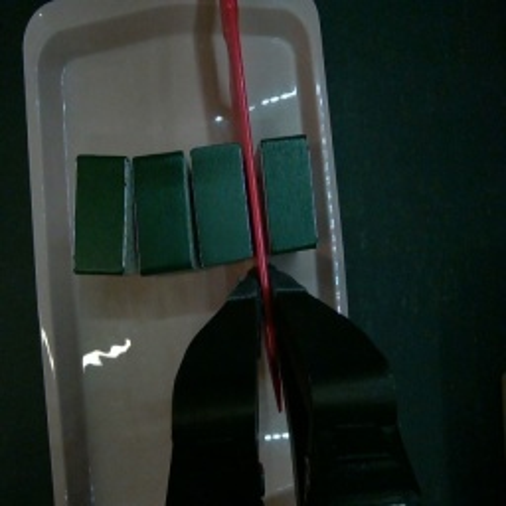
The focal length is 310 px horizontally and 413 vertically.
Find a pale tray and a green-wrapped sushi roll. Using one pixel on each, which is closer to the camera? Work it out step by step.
Pale tray: at (119, 376), depth: about 15.2 cm
Green-wrapped sushi roll: at (214, 208), depth: about 12.4 cm
Comparison: 12.4 < 15.2
Answer: green-wrapped sushi roll
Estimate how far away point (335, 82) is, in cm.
17.1
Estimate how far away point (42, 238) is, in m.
0.15
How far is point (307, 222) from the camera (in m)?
0.13
